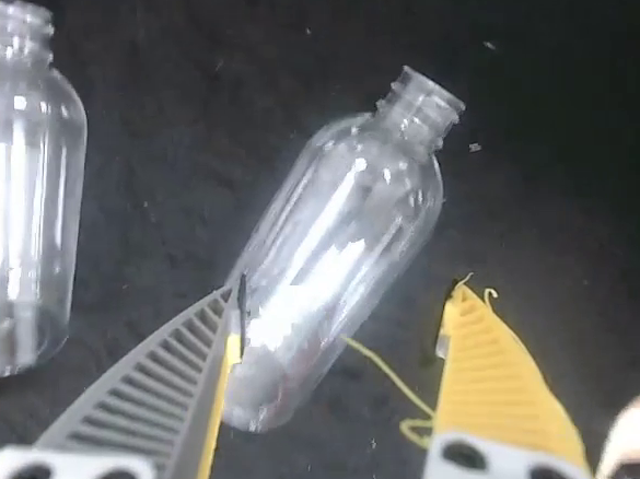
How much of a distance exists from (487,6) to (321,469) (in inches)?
7.36

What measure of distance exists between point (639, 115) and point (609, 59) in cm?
1.9

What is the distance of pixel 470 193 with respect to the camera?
0.539ft

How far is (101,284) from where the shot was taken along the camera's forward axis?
20.0 centimetres

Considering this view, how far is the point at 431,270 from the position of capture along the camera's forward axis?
176mm

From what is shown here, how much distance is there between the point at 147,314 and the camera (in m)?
0.20

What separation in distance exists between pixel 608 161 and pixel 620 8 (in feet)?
0.14

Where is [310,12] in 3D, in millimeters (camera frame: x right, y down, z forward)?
(-3, -69, 151)

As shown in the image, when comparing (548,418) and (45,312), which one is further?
(45,312)

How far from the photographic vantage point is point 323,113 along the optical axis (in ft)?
0.53

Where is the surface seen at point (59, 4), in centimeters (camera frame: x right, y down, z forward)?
(-8.6, -7.8, 16.0)

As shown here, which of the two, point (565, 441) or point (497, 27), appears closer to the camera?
point (565, 441)

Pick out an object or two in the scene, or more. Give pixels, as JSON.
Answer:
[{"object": "uncapped bottle", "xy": [340, 255]}]

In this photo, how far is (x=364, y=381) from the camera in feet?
0.65

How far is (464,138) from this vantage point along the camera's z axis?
158 millimetres

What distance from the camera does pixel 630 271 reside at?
16.7 cm

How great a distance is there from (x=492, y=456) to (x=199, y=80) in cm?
13.7

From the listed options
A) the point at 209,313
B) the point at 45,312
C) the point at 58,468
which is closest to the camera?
the point at 58,468
